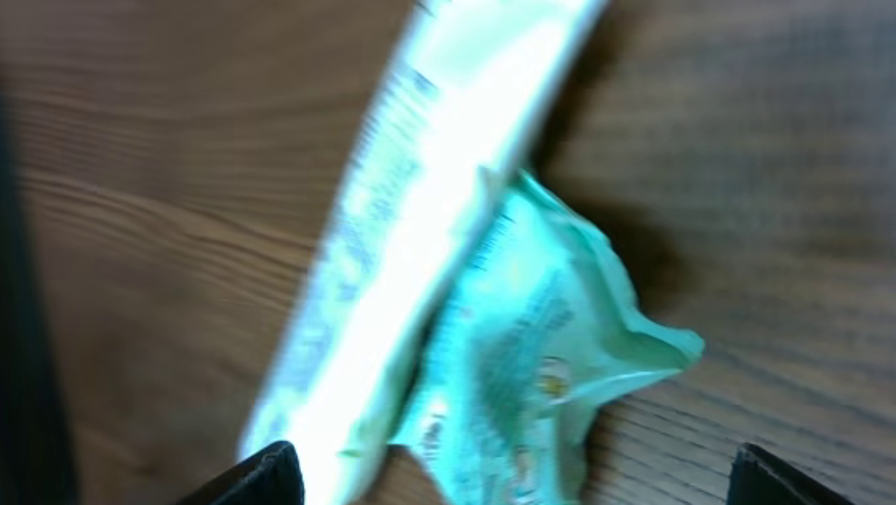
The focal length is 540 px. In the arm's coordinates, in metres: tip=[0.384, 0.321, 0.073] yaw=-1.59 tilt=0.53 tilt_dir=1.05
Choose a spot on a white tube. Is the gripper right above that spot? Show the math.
White tube: at (494, 38)
Going straight down, the gripper lands at: (576, 407)
Gap right in the image ≈ -0.025 m
Gap up in the image ≈ 0.084 m
Image right, in the arm's axes = (cos(yaw), sin(yaw)) = (cos(-1.59), sin(-1.59)) = (-0.019, -1.000)
Image up, in the arm's axes = (-sin(yaw), cos(yaw)) = (1.000, -0.019)
Move = gap right × image right + gap up × image up = -0.025 × (-0.019, -1.000) + 0.084 × (1.000, -0.019) = (0.084, 0.023) m
Goal = tip + move = (0.384, 0.321) + (0.084, 0.023) = (0.468, 0.344) m
Length of the move = √(0.084² + 0.023²) = 0.087 m
Lined up (within 0.02 m)? 0.087 ≥ 0.02, so no
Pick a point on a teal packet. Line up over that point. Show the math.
Teal packet: at (544, 346)
Going straight down, the gripper lands at: (576, 407)
Gap right in the image ≈ -0.009 m
Gap up in the image ≈ 0.013 m
Image right, in the arm's axes = (cos(yaw), sin(yaw)) = (cos(-1.59), sin(-1.59)) = (-0.019, -1.000)
Image up, in the arm's axes = (-sin(yaw), cos(yaw)) = (1.000, -0.019)
Move = gap right × image right + gap up × image up = -0.009 × (-0.019, -1.000) + 0.013 × (1.000, -0.019) = (0.013, 0.009) m
Goal = tip + move = (0.384, 0.321) + (0.013, 0.009) = (0.397, 0.330) m
Length of the move = √(0.013² + 0.009²) = 0.016 m
Lined up before the move (within 0.02 m)? 0.016 < 0.02, so yes
